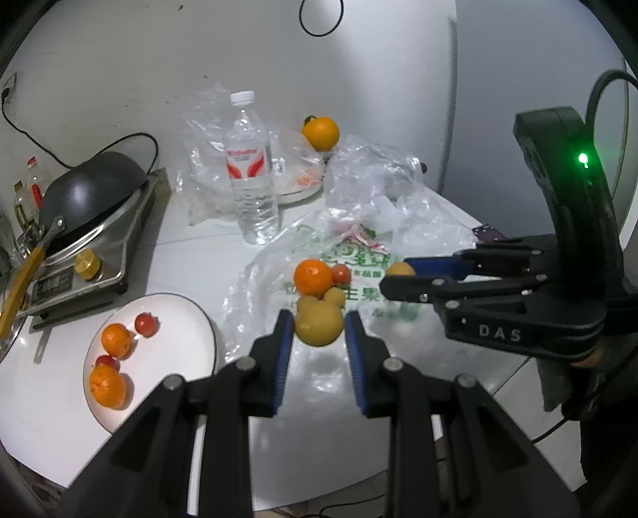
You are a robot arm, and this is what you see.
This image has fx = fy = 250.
Measured from the camera, the closer of the white table at (180, 255) and the yellowish round fruit at (319, 325) is the yellowish round fruit.
Measured from the camera, the closer of the orange at (320, 133) and the white plate at (180, 347) is the white plate.
Measured from the camera, the closer of the spot at (413, 228) and the spot at (121, 244) is the spot at (121, 244).
Measured from the camera, the closer of the printed plastic bag at (359, 279) and the spot at (310, 415) is the spot at (310, 415).
Measured from the camera, the closer of the spot at (306, 228) and the spot at (401, 72) is the spot at (306, 228).
Measured from the camera, the closer of the spot at (498, 381) and the spot at (370, 451) is the spot at (370, 451).
The spot at (370, 451) lies at a distance from the yellowish round fruit at (319, 325) of about thirteen centimetres.
